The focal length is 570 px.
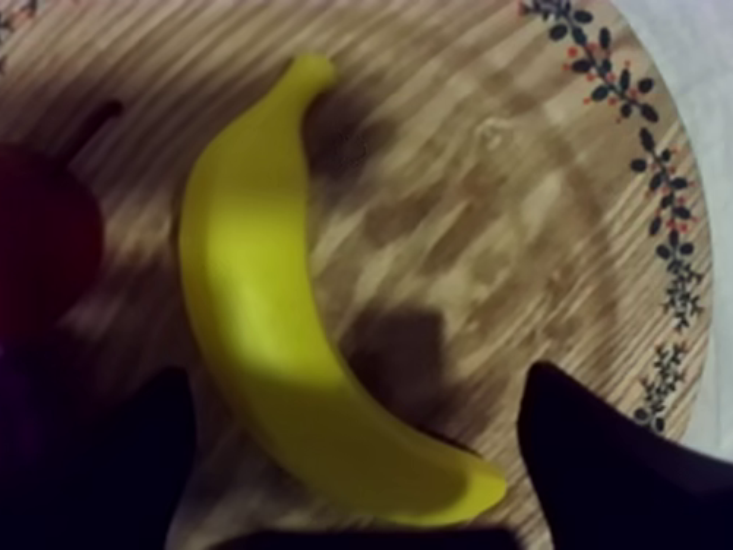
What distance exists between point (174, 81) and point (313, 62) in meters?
0.04

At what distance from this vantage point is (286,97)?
6.02 inches

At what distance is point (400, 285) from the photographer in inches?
7.24

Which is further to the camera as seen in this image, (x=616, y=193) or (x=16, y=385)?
(x=616, y=193)

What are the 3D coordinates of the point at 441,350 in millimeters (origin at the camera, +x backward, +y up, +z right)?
(-191, -26, 25)

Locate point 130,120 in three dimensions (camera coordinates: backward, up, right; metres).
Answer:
(-0.151, 0.045, -0.068)

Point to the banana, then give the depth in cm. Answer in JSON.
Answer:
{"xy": [267, 322], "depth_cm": 14.5}

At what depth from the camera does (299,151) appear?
151 mm

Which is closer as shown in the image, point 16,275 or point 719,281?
point 16,275

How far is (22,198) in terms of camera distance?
0.384ft

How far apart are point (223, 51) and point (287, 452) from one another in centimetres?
11.8

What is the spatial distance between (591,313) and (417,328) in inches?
2.69

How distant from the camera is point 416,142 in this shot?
0.577 ft

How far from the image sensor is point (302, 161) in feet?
0.50

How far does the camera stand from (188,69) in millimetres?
153

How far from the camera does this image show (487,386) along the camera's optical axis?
198 mm

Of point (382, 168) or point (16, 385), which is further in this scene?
point (382, 168)

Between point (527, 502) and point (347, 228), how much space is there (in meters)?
0.13
